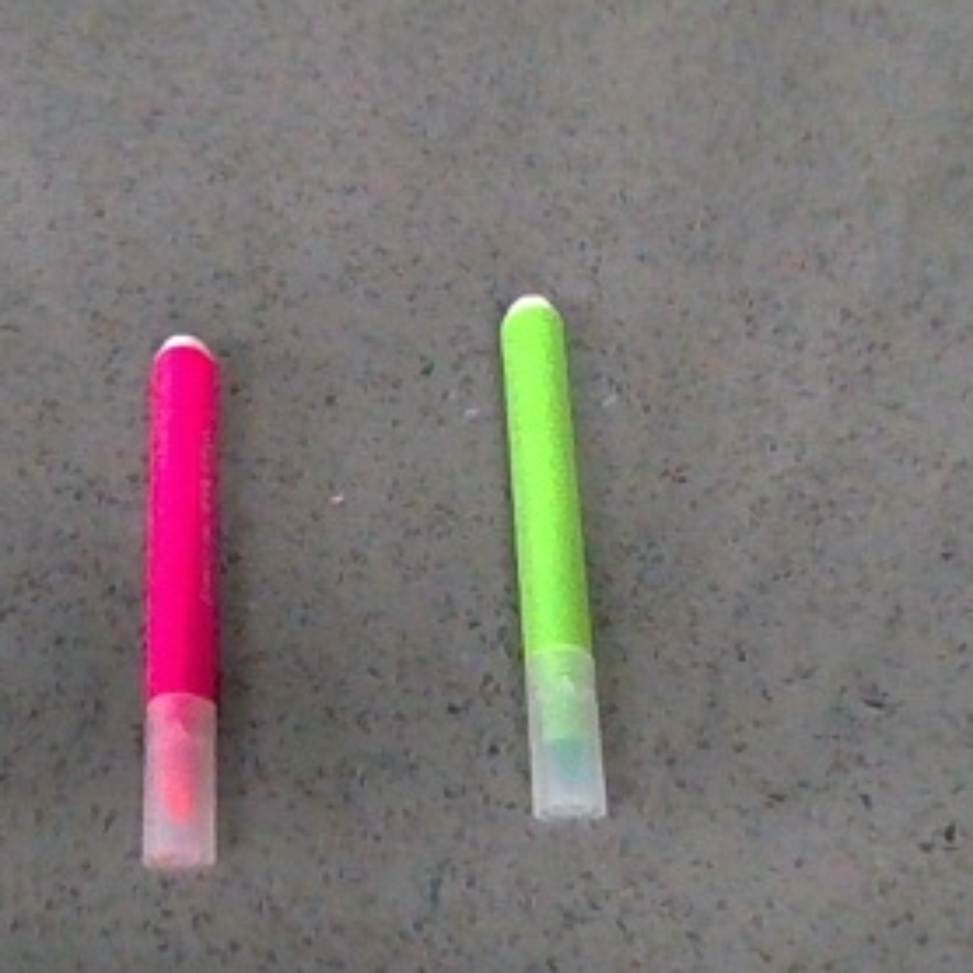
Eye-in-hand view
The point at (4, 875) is 0.0 cm above the table.
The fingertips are 18.8 cm off the table.
